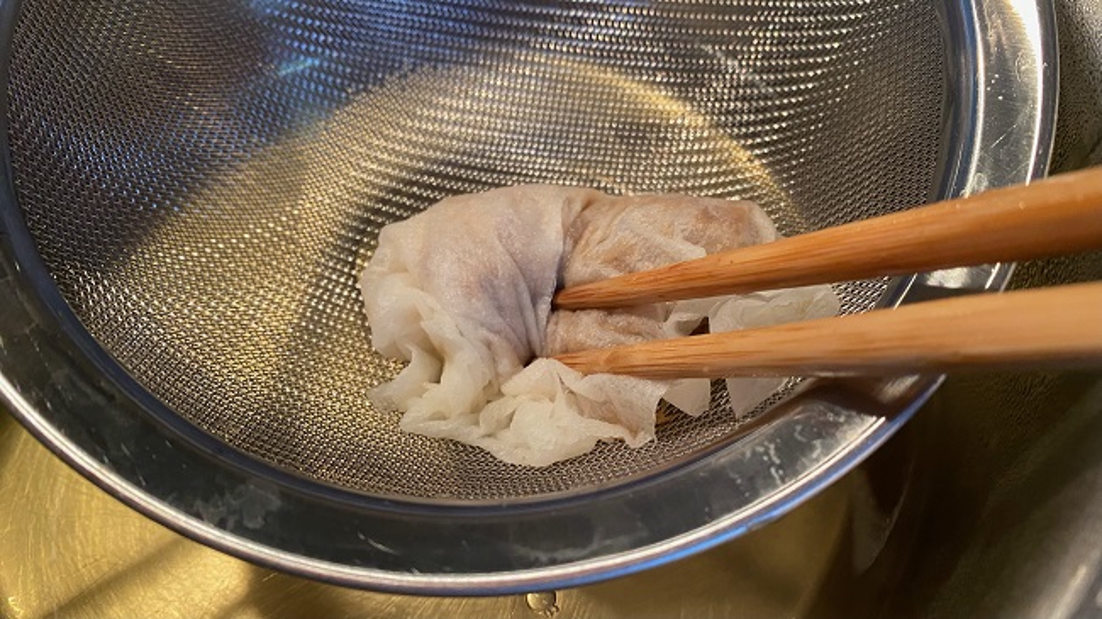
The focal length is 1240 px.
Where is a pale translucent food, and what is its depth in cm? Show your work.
Location: (507, 317)
Edges: (375, 341), (826, 290)
Size in pixels = √((826 − 375)² + (341 − 290)²) = 454 px
True size ≈ 9.0 cm
Depth = focal length × true size / size in pixels = 1240 × 9.0 / 454 = 24.6 cm
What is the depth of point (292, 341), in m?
0.260
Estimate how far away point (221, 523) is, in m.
0.193
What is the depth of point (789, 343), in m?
0.185
